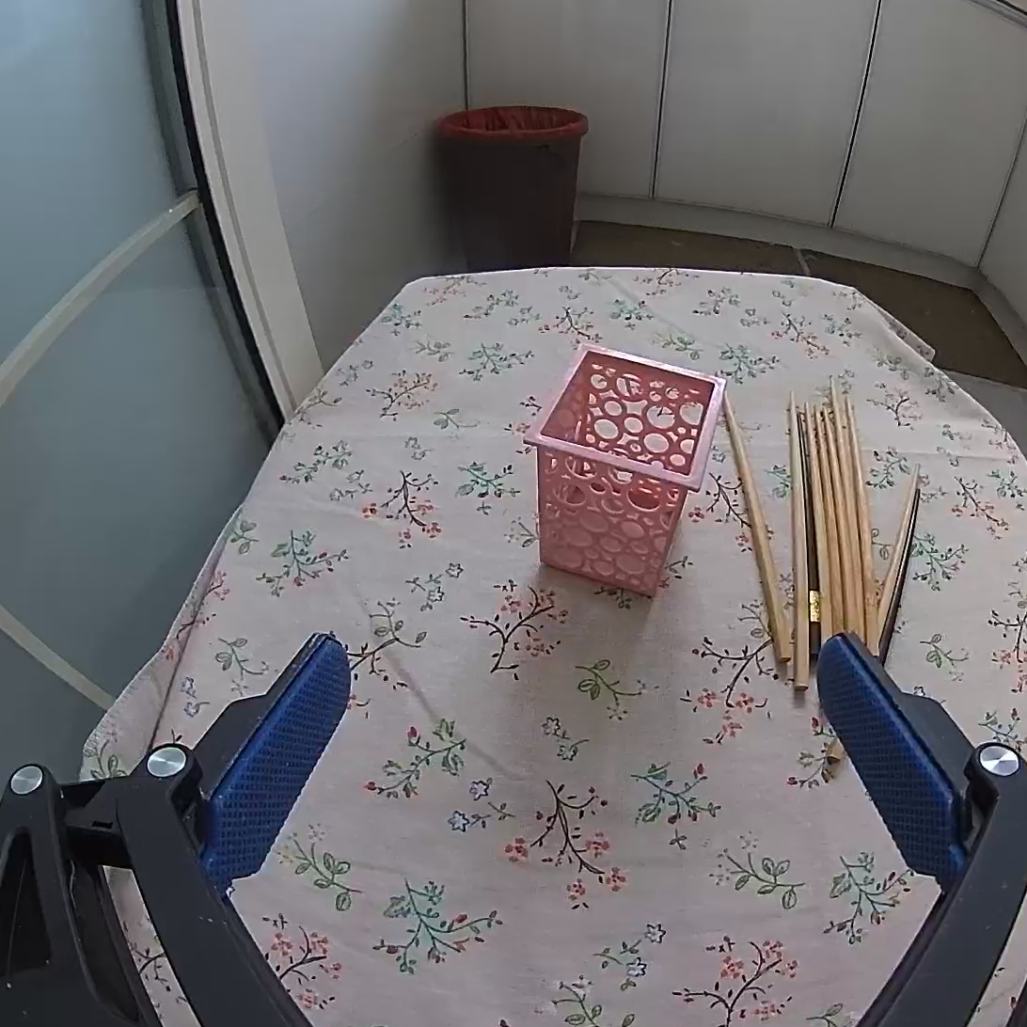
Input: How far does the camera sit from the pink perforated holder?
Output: Roughly 32.2 cm
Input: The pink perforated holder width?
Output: Roughly 7.0 cm
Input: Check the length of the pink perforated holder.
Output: Roughly 11.8 cm
